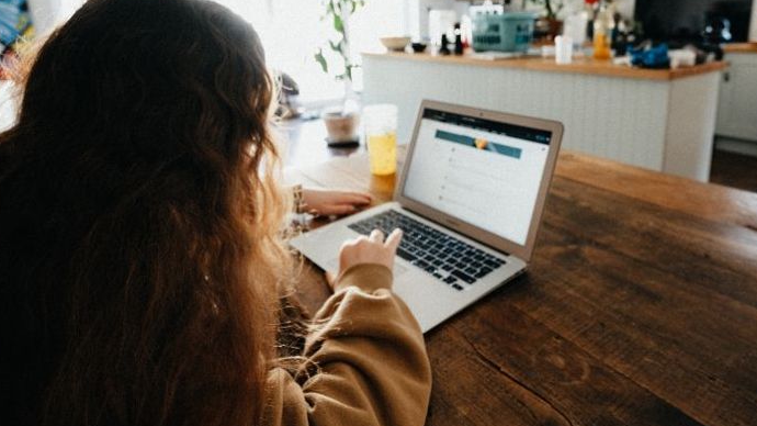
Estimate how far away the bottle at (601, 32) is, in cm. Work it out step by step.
Edge pixels: (602, 10), (601, 60)
Physical size ≈ 27.1 cm
Apparent size = √((602 − 601)² + (60 − 10)²) = 50 px
Focal length ≈ 500 px
Depth = focal length × physical size / apparent size = 500 × 27.1 / 50 = 271.0 cm
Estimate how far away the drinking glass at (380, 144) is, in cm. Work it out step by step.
Edge pixels: (380, 104), (380, 177)
Physical size ≈ 18.9 cm
Apparent size = 177 − 104 = 73 px
Depth = focal length × physical size / apparent size = 500 × 18.9 / 73 = 129.5 cm
